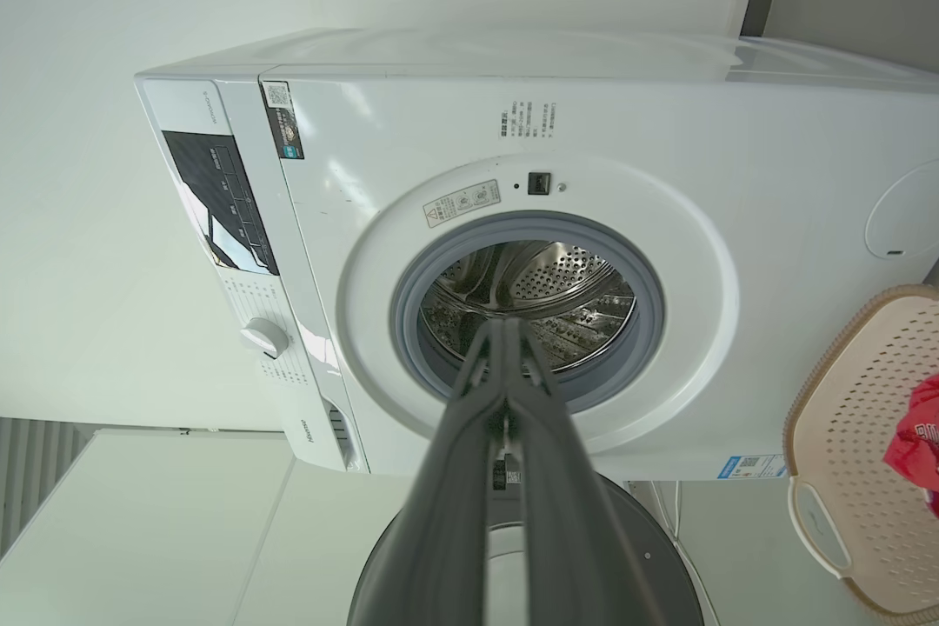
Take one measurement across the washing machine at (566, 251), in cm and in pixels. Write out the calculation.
Actual span: about 80.7 cm
Opposite edges: (201, 244), (934, 260)
Apparent span = sqrt((934 - 201)^2 + (260 - 244)^2) = 733 px
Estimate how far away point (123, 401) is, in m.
1.403
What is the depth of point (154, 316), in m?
1.186
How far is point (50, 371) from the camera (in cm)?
132.6
